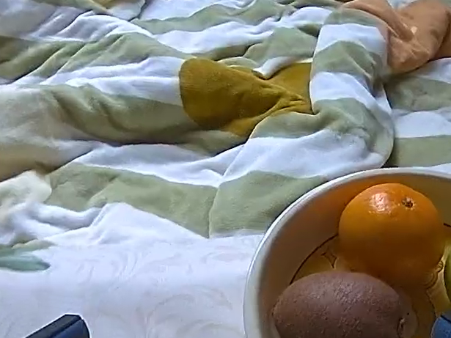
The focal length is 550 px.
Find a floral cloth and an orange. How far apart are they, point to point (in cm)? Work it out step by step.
Floral cloth: at (171, 314), depth: about 28.8 cm
Orange: at (391, 232), depth: about 27.4 cm
Offset in the image plane: about 12.4 cm
Depth offset = 28.8 - 27.4 = 1.4 cm
Straight-line distance = sqrt(offset in the image plane^2 + depth offset^2) = sqrt(12.4^2 + 1.4^2) = 12.5 cm
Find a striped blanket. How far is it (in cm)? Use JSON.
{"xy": [113, 94], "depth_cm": 65.7}
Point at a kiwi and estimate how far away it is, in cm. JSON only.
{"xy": [344, 323], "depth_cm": 24.1}
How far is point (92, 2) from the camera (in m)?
0.800
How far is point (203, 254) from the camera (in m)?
0.327
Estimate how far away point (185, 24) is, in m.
0.871
